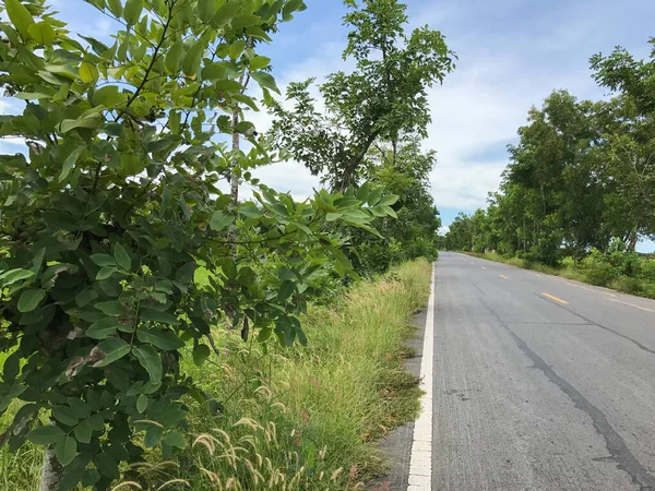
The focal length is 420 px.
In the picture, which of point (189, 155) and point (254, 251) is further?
point (254, 251)

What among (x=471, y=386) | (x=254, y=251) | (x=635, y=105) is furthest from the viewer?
(x=635, y=105)

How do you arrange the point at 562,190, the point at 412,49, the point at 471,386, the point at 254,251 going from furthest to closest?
the point at 562,190 > the point at 412,49 > the point at 471,386 > the point at 254,251

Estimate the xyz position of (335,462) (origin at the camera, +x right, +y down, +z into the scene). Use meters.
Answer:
(0.05, 1.41, 2.71)

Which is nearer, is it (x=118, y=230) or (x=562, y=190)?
(x=118, y=230)

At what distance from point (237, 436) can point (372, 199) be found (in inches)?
76.9

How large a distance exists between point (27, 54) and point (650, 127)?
73.9ft

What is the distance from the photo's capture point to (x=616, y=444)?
3631mm

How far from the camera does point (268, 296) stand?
165 cm

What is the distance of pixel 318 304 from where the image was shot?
23.3ft

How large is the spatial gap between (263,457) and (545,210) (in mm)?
33378

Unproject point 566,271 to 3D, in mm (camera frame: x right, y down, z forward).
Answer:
(14969, 1610, 26047)

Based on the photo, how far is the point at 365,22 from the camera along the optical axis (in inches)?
293

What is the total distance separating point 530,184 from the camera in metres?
31.3

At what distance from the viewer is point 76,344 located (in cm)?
135

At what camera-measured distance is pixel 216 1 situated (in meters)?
1.21

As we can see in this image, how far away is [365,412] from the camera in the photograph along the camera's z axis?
3.68 metres

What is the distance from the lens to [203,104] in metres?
1.24

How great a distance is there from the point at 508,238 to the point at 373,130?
165 feet

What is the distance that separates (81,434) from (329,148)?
7170mm

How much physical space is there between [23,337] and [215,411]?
873 mm

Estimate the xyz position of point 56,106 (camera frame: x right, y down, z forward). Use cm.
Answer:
(-69, -36, 106)

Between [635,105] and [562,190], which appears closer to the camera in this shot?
[635,105]
